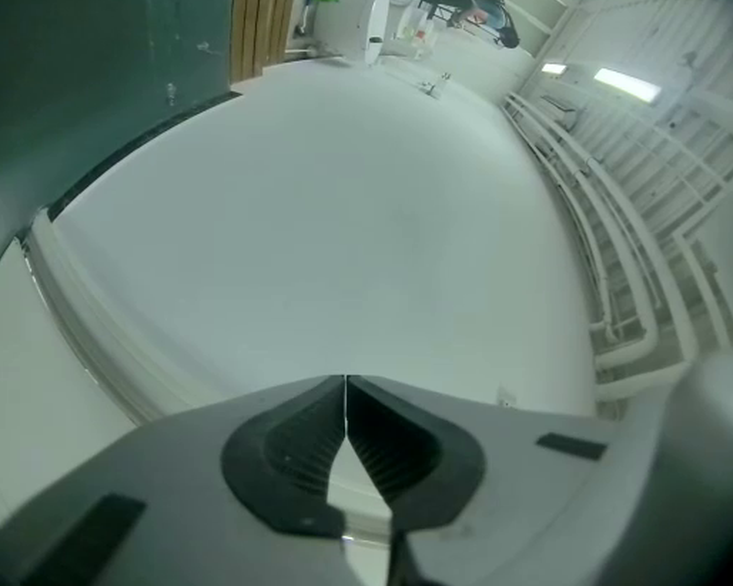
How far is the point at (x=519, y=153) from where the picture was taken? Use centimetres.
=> Approximately 189.0 cm
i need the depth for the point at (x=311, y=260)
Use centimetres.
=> Approximately 50.7 cm
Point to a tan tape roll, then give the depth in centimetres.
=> Not found
